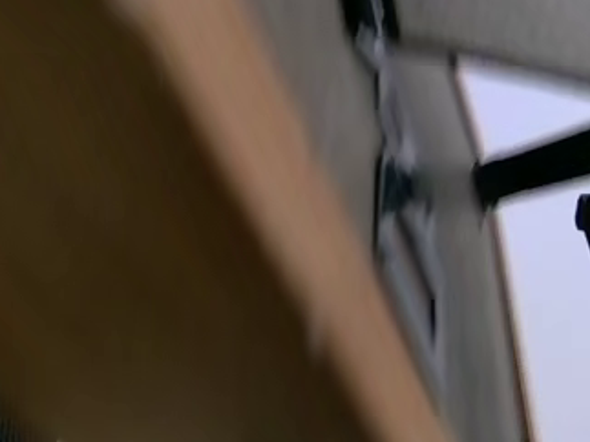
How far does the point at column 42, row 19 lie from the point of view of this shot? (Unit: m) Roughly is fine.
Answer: 0.04 m
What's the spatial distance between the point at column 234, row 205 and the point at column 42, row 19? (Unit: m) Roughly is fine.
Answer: 0.02 m
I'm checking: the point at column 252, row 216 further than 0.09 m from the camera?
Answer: no
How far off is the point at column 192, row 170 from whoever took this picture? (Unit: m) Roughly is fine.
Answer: 0.05 m
